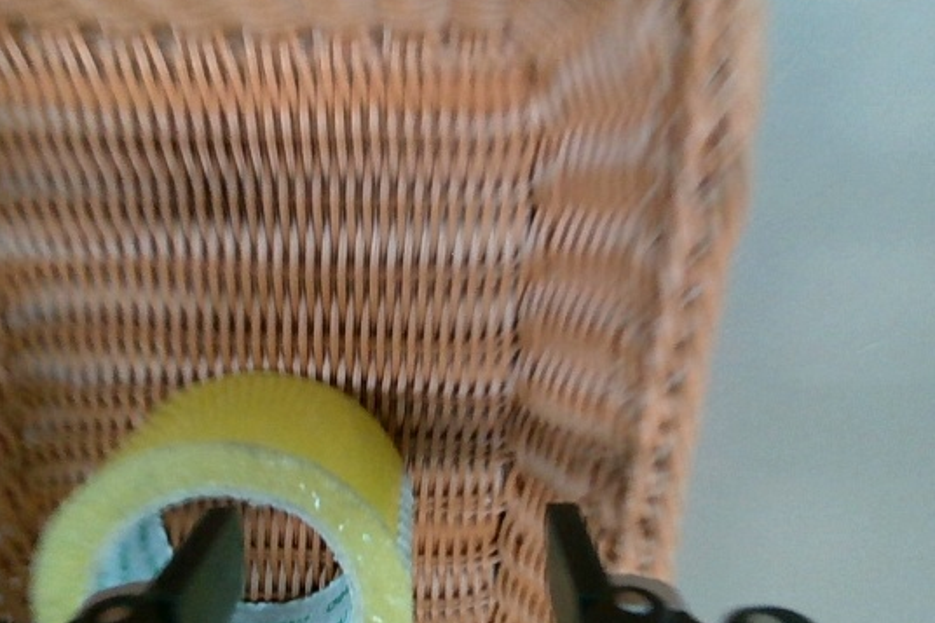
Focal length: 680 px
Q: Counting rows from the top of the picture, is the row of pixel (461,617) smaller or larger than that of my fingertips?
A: larger
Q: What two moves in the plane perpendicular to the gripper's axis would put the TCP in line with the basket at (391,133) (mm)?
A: 2 to the left, 99 up
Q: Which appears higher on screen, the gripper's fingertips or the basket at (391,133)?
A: the basket at (391,133)
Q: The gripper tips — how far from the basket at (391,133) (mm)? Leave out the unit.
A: 109
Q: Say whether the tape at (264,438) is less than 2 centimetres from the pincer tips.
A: no
